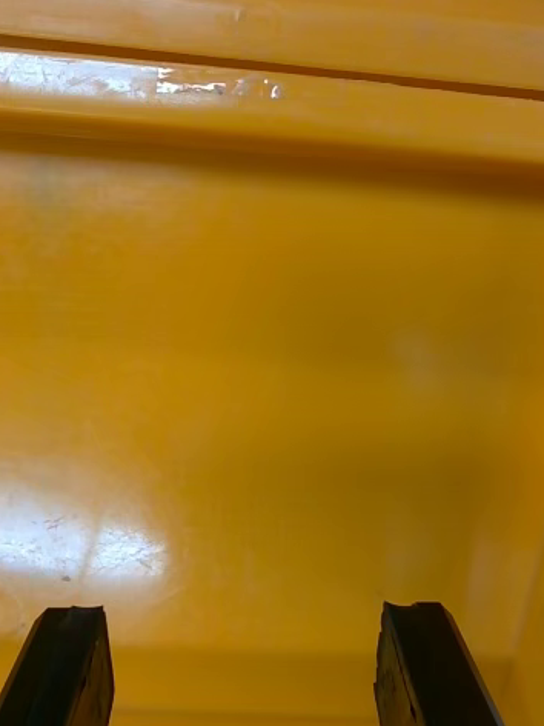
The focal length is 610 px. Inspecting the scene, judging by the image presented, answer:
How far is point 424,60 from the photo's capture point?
0.150m

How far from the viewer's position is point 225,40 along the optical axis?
0.145 m

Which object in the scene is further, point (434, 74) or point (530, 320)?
point (530, 320)

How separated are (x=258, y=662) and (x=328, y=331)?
0.168m

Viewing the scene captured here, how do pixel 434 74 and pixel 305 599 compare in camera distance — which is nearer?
pixel 434 74

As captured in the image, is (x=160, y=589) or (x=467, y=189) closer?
(x=467, y=189)

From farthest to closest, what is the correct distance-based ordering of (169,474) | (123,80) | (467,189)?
(169,474) > (467,189) > (123,80)

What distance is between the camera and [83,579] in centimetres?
27.3

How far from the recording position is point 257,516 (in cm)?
26.7

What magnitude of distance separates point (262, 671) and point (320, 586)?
0.055 metres

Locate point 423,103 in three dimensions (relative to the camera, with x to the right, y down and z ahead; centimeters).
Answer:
(3.9, -6.7, 15.4)

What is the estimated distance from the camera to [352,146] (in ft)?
0.526

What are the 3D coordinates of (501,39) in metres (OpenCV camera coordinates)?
(0.058, -0.081, 0.149)

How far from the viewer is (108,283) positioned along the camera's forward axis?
22.8 cm

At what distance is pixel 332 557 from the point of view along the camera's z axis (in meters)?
0.277

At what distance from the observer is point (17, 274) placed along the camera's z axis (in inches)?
8.83

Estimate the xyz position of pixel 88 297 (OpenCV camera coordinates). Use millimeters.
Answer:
(-71, -25, 229)

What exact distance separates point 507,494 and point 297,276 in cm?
13.7

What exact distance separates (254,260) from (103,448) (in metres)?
0.100

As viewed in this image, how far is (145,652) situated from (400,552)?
0.425 ft

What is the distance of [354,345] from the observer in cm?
24.3

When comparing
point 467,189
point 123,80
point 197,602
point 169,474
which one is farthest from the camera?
point 197,602

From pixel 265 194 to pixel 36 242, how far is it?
87 mm
